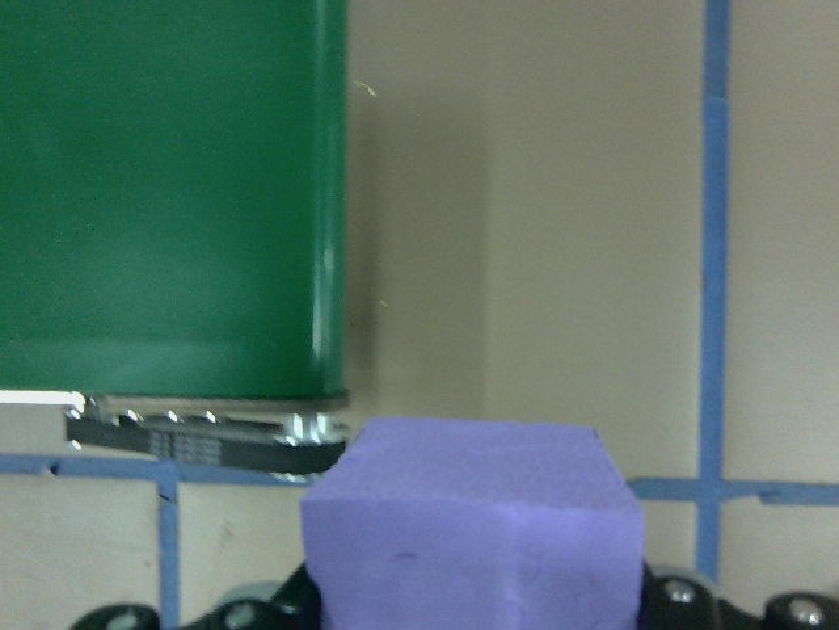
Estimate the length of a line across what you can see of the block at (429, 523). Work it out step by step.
Physical size: about 6.8 cm
Edge pixels: (302, 523), (644, 523)
Size in the image = 644 - 302 = 342 px
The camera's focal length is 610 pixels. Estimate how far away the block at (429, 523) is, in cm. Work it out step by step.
Distance from the camera = focal length * physical size / size in the image = 610 * 6.8 / 342 = 12.1 cm
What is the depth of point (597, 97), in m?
0.261
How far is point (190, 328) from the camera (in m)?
0.233
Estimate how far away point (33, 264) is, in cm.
23.4
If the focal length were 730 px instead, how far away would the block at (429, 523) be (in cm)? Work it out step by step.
Distance from the camera = focal length * physical size / size in the image = 730 * 6.8 / 342 = 14.5 cm
